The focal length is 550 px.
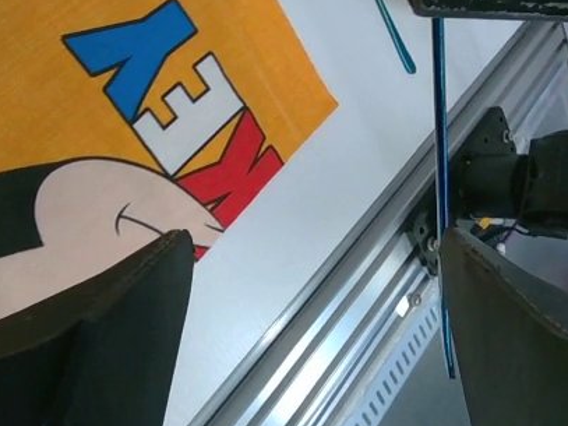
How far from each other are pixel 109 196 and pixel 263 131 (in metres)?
0.12

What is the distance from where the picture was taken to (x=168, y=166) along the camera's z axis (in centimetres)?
33.1

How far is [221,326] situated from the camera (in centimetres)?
36.7

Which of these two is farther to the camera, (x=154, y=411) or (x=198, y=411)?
(x=198, y=411)

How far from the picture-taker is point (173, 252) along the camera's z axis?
0.13 m

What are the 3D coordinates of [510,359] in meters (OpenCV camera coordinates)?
(0.040, 0.026, 0.095)

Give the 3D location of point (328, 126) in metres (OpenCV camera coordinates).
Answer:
(0.035, -0.067, 0.418)

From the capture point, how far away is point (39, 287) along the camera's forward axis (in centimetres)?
28.8

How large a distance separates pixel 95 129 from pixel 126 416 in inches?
8.83

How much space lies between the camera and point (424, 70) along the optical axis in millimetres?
496

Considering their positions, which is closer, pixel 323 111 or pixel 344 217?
pixel 323 111

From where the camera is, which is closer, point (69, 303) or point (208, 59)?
point (69, 303)

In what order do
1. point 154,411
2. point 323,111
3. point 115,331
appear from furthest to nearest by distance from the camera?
point 323,111, point 154,411, point 115,331

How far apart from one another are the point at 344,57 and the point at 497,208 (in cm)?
20.5

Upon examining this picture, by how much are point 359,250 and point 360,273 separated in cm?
1.9

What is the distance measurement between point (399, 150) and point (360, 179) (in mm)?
57

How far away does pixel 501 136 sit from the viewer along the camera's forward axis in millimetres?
576

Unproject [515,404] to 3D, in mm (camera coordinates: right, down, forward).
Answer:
(40, 33, 94)

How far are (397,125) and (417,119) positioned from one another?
0.03 meters

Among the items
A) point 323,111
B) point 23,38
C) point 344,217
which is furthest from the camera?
point 344,217

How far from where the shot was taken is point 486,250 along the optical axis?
125mm

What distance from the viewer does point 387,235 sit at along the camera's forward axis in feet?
1.55

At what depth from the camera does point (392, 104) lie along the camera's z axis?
0.47 m
